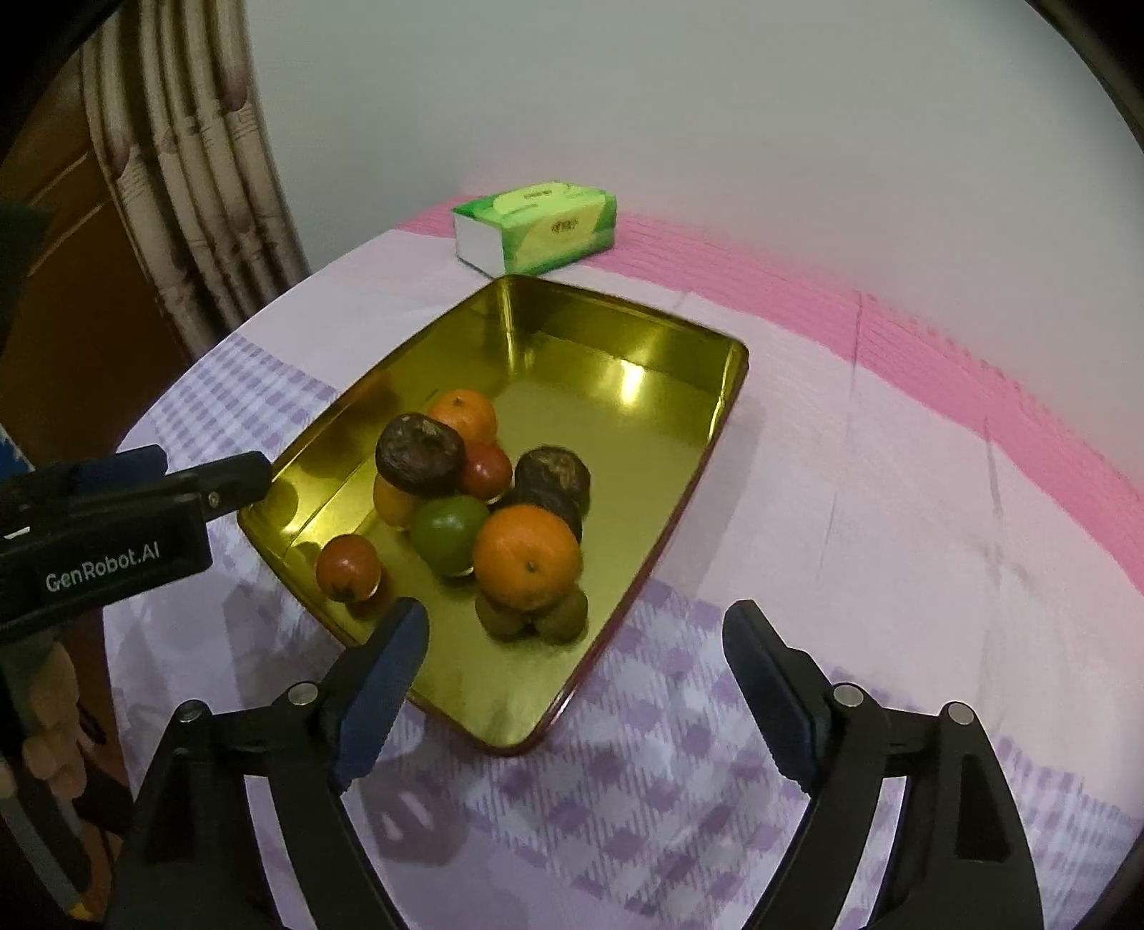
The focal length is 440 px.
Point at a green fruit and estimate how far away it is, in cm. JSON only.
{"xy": [448, 535], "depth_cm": 18.3}
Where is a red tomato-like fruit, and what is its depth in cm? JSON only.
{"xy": [348, 567], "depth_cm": 17.5}
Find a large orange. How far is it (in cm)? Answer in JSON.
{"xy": [527, 556], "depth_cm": 15.0}
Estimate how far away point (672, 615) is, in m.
0.189
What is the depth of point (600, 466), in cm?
23.8
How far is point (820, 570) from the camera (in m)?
0.198
